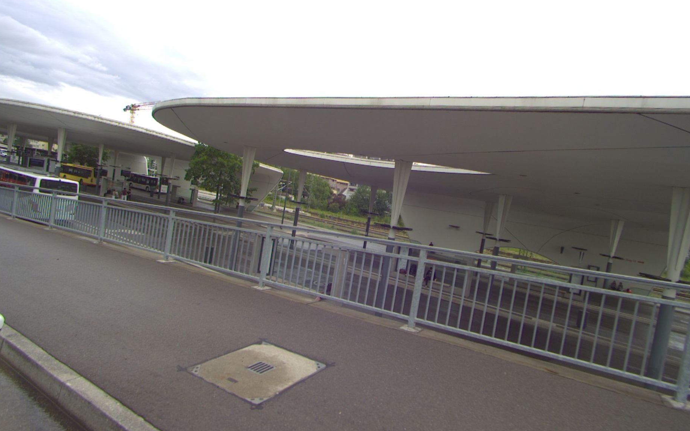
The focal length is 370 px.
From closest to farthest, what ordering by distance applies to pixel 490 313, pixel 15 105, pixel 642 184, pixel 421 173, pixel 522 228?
pixel 642 184 < pixel 490 313 < pixel 421 173 < pixel 15 105 < pixel 522 228

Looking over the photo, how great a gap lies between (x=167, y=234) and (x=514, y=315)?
63.4ft

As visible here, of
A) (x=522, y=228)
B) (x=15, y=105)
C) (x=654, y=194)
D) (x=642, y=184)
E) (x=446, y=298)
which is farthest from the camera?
(x=522, y=228)

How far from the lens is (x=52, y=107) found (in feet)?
89.3

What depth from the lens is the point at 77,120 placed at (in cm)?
2793

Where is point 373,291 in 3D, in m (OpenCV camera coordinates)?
(1.70, 4.33, 21.90)

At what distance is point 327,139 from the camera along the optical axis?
564 inches

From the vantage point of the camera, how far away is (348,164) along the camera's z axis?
2645cm

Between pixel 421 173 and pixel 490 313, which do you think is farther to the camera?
pixel 421 173

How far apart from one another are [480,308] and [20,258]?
2074cm

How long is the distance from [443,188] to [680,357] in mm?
15195

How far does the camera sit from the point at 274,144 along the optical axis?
57.3 ft

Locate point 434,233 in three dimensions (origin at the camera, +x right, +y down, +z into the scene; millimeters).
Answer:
(11323, 2249, 46440)

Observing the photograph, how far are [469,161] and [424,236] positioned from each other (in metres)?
35.1

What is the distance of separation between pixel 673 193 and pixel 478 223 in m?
31.7

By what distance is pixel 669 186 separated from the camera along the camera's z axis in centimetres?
1101

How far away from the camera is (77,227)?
8949mm

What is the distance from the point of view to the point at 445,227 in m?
45.6

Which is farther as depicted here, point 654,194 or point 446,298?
point 446,298

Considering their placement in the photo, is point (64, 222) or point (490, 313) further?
point (490, 313)

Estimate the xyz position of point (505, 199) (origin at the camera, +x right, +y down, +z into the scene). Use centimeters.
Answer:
(991, -96, 2269)

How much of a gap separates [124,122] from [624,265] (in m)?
46.8

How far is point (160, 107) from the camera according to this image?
56.2ft
